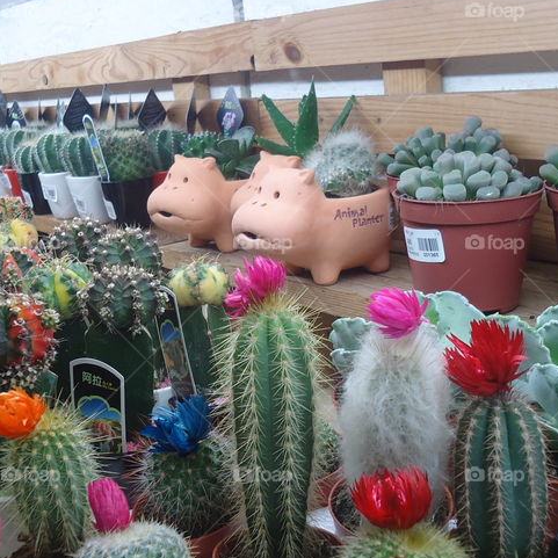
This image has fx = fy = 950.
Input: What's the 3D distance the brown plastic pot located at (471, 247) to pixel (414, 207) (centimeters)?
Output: Around 4.7 centimeters.
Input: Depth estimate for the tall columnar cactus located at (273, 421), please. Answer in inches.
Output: Around 16.6 inches.
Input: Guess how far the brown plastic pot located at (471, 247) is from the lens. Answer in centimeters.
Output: Around 63.9 centimeters.
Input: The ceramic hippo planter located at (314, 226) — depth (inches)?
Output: Around 28.4 inches.
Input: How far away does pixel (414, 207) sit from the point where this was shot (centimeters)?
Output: Around 64.7 centimeters.
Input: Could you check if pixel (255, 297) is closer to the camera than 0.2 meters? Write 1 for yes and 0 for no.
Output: 0
